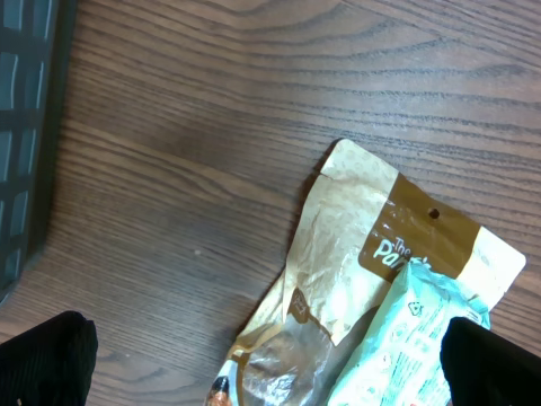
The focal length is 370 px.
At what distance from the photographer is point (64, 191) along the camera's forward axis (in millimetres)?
254

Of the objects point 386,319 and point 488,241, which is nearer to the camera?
point 386,319

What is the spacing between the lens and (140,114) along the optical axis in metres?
0.240

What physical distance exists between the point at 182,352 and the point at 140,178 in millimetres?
136

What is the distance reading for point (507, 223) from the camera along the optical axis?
248 mm

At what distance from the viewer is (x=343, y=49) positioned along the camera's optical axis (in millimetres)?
228

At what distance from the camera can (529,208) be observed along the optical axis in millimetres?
245

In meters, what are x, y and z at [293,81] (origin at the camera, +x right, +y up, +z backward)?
(0.015, 0.077, -0.233)

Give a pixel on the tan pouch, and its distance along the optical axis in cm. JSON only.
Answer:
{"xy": [353, 230], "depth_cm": 22.1}

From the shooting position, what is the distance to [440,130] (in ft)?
0.777

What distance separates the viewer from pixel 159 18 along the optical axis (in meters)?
0.228

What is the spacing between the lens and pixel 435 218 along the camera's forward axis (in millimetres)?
237

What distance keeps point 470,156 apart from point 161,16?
217 millimetres

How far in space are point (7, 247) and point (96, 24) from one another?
14.6 cm

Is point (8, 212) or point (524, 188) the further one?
point (524, 188)

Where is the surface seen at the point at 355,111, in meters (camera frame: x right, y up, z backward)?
(0.054, 0.059, -0.236)

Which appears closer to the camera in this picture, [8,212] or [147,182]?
[8,212]

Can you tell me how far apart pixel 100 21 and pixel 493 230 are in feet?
0.957
